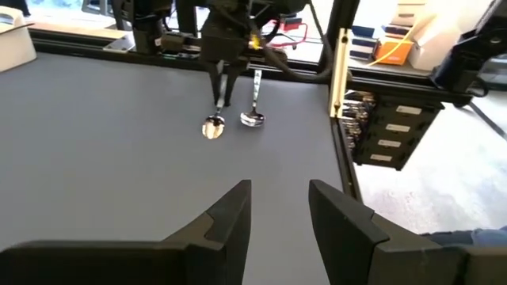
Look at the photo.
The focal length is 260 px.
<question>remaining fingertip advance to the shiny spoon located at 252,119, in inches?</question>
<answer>About 10.5 in</answer>
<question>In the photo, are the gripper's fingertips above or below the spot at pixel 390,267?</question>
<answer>Above</answer>
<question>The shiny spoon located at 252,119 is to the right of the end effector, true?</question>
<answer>No</answer>
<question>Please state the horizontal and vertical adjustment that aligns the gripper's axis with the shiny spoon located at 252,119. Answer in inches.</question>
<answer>Left by 0.6 in, then down by 1.4 in</answer>
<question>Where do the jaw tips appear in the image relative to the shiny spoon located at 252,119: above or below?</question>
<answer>Below</answer>
